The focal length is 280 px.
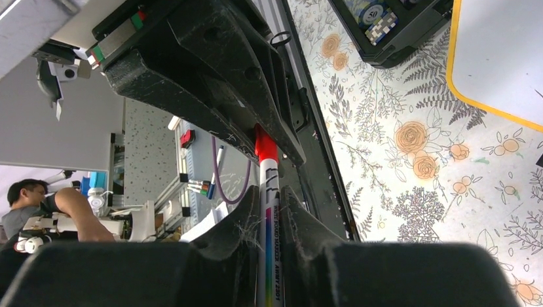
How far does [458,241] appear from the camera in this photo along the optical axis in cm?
29.2

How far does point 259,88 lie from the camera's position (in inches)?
5.85

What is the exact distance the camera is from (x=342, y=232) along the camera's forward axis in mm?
406

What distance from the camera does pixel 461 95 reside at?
0.28 m

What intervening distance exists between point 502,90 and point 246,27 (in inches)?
9.21

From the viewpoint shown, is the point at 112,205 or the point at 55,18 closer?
the point at 55,18

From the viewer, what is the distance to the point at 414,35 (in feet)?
1.07

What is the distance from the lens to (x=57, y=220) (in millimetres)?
844

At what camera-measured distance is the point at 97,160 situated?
215.2cm

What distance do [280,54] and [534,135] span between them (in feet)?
1.38

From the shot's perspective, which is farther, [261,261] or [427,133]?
[427,133]

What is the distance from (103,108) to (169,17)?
2.54 m

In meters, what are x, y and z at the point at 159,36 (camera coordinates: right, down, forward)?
(-0.047, -0.049, 0.120)

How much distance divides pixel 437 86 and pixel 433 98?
0.047 ft

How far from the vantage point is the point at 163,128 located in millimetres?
2452

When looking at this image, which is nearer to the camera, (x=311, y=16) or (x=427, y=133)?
(x=427, y=133)

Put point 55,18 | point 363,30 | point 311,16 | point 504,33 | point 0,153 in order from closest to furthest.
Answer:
point 55,18, point 504,33, point 363,30, point 311,16, point 0,153

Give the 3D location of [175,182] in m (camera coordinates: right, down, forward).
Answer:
(-0.297, 0.090, 0.877)

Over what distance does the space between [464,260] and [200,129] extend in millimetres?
837

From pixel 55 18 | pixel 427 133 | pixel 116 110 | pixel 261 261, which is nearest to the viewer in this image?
pixel 55 18

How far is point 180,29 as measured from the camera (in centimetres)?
11.0

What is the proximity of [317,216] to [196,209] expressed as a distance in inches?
17.35

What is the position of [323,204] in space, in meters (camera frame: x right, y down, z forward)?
(0.081, 0.079, 0.439)
